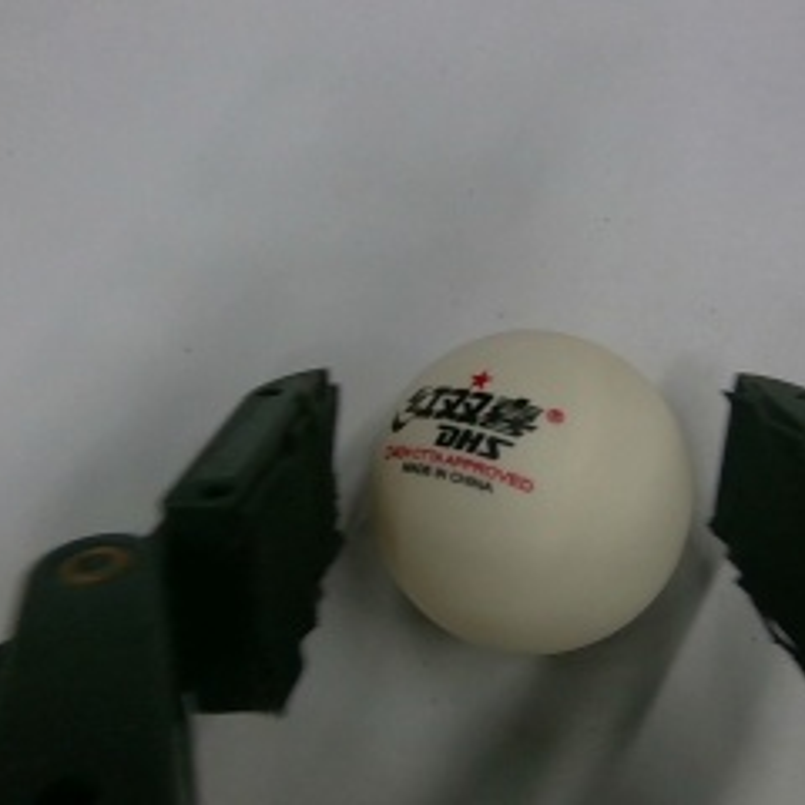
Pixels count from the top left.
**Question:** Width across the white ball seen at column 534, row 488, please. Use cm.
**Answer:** 3.4 cm.

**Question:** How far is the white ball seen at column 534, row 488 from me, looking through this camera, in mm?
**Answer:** 75 mm.

